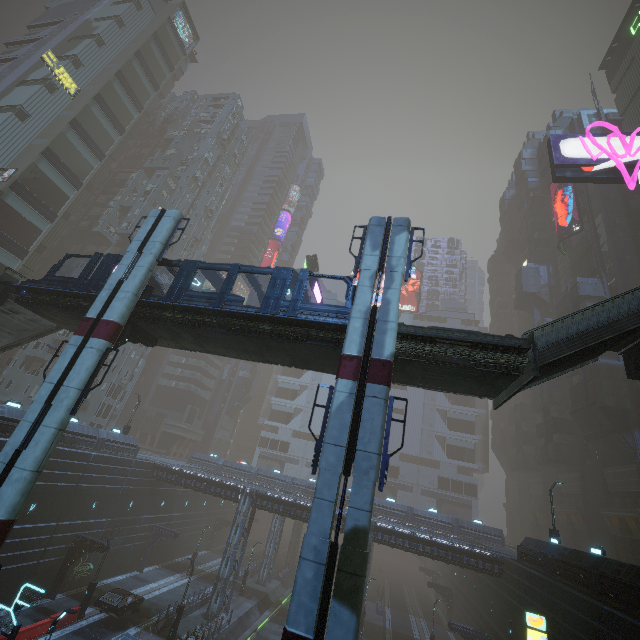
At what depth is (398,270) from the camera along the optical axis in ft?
49.6

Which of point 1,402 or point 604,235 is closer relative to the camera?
point 1,402

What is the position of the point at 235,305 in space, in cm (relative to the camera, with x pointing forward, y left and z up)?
(1733, 458, 79)

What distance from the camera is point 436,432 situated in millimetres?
72688

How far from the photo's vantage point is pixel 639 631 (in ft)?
46.1

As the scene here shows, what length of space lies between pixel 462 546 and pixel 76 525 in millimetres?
36880

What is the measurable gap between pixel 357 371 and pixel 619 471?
44077mm

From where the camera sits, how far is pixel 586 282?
45.1 m

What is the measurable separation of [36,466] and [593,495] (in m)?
58.2

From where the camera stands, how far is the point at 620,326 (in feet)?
45.3

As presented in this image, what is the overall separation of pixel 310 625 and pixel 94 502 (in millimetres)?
33334

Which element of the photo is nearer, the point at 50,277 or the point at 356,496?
the point at 356,496

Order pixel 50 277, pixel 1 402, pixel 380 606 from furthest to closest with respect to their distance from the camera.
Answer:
1. pixel 380 606
2. pixel 1 402
3. pixel 50 277

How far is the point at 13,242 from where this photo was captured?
3709 cm

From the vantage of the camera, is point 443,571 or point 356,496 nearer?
point 356,496

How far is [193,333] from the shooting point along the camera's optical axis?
18578 mm

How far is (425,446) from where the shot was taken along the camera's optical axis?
2822 inches

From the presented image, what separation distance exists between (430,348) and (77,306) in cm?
2075

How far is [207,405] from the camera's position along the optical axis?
76.4m

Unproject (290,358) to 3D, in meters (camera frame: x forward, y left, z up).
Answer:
(18.67, 1.72, -2.25)

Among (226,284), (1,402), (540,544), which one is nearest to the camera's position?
(226,284)

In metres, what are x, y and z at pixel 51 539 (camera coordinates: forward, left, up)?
(28.28, 23.73, -19.40)

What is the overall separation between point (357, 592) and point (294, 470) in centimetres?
6983
